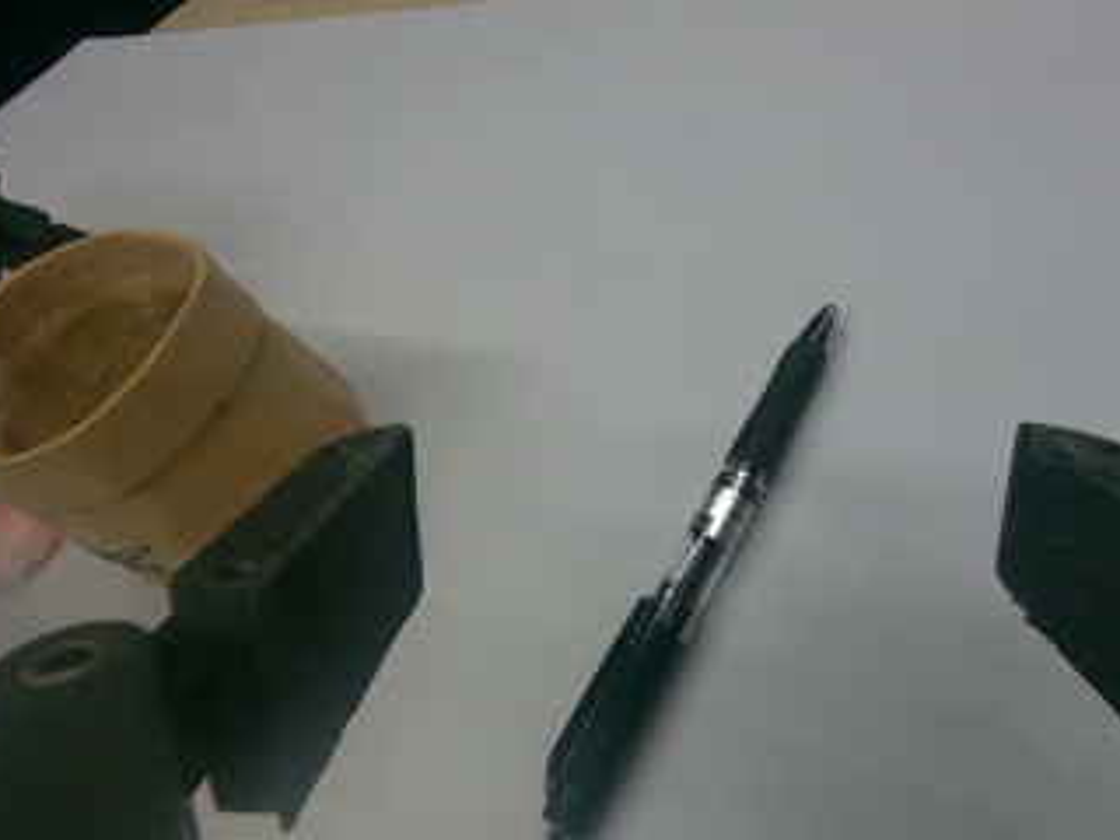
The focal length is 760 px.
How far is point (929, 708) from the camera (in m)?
0.143
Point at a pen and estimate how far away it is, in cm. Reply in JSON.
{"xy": [593, 750], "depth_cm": 14.8}
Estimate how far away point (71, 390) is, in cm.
19.9
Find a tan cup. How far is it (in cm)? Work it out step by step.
Pixel: (183, 400)
Edge pixels: (33, 513), (239, 289)
Apparent size = √((239 − 33)² + (513 − 289)²) = 304 px
Real size ≈ 6.2 cm
Distance = focal length × real size / apparent size = 760 × 6.2 / 304 = 15.5 cm
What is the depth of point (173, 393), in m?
0.155
